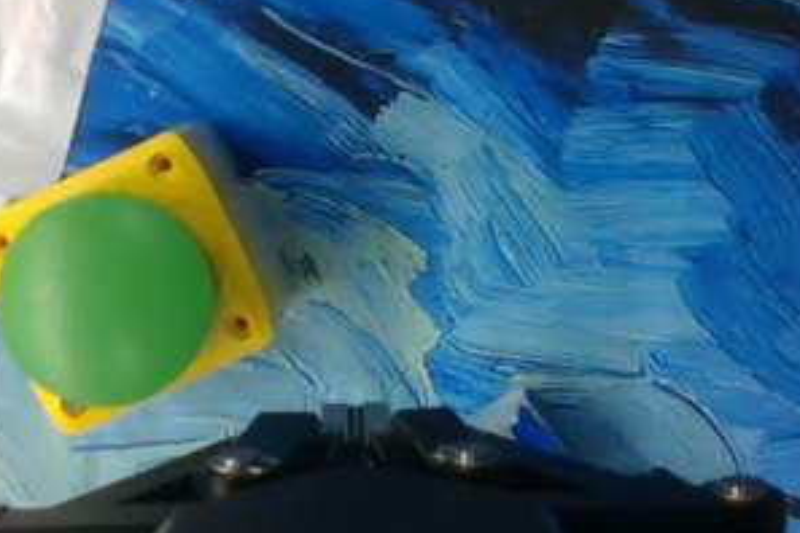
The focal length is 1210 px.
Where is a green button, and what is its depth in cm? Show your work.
Location: (103, 278)
Edges: (106, 195), (106, 405)
Size in pixels = 405 - 195 = 210 px
Physical size: about 5.7 cm
Distance = focal length * physical size / size in pixels = 1210 * 5.7 / 210 = 32.8 cm
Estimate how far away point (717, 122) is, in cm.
40.8
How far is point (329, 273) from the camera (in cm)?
41.3
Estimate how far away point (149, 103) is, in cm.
41.4
